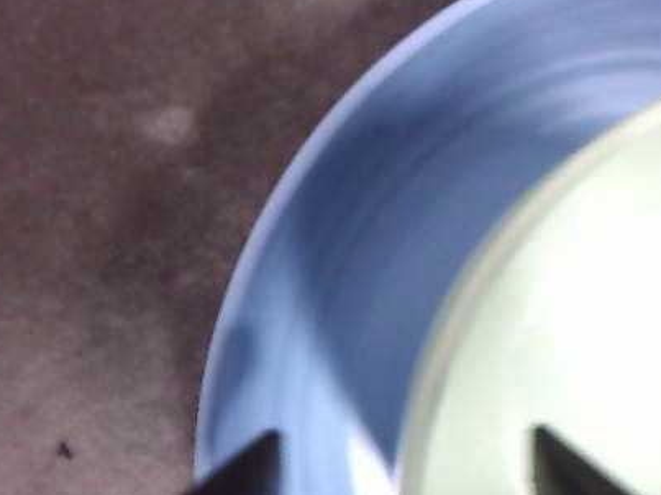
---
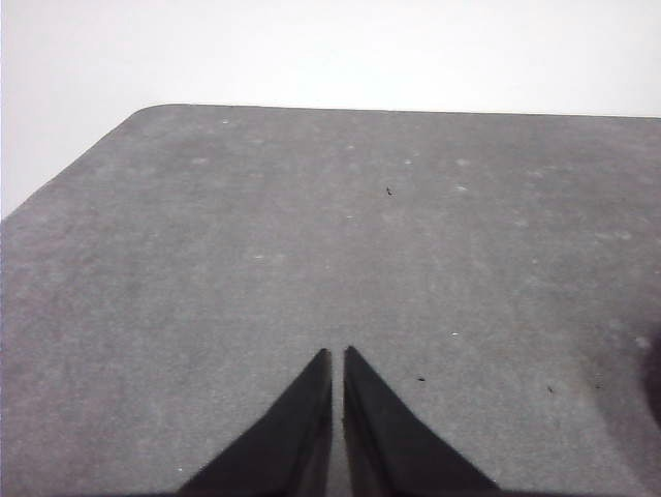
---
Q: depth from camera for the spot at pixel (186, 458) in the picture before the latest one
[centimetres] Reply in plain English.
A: Around 16.3 centimeters.
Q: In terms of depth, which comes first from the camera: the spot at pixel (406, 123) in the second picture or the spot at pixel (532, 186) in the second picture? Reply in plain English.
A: Pretty sure it's the spot at pixel (532, 186) in the second picture.
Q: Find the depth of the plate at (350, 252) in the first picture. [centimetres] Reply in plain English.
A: I'd say 15.0 centimeters.
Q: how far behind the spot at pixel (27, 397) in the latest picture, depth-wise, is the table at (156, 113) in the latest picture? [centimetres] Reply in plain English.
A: About 41.9 centimeters further away.
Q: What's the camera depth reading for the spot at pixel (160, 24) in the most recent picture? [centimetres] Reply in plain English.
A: Looks like 63.8 centimeters.
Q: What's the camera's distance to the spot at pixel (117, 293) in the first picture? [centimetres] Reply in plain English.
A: About 15.9 centimeters from the camera.
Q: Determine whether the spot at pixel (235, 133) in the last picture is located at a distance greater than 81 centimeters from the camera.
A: no
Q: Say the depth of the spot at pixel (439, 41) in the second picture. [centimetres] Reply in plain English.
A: About 65.3 centimeters from the camera.
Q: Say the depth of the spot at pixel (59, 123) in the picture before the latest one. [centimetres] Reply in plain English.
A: About 15.5 centimeters from the camera.
